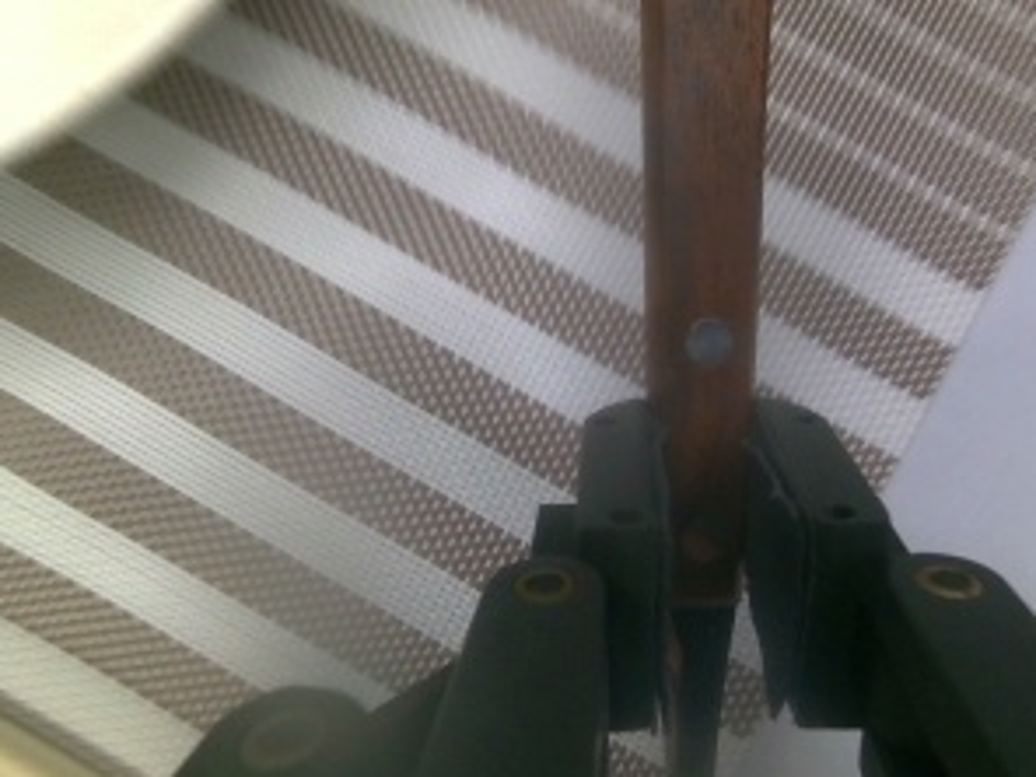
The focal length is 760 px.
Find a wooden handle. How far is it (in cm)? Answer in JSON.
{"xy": [705, 36], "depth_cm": 7.2}
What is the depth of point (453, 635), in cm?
13.2
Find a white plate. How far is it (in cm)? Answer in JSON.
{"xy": [5, 64], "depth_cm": 10.4}
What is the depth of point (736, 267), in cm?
8.0
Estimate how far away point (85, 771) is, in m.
0.13
